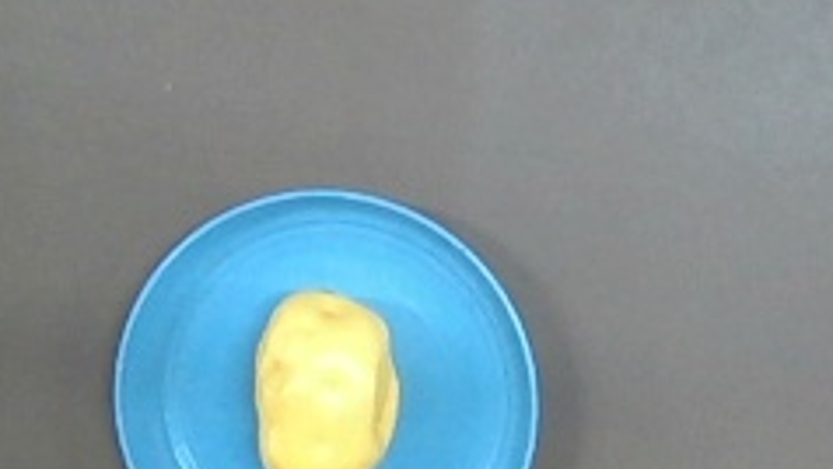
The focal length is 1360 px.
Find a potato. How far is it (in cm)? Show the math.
Position in the image: (327, 393)
Endpoints: (257, 393), (400, 393)
Span in pixels = 400 - 257 = 143 px
Real span ≈ 6.3 cm
Depth = focal length · real span / span in pixels = 1360 · 6.3 / 143 = 59.9 cm
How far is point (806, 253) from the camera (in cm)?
63.4
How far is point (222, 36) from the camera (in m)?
0.626
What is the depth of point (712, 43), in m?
0.620
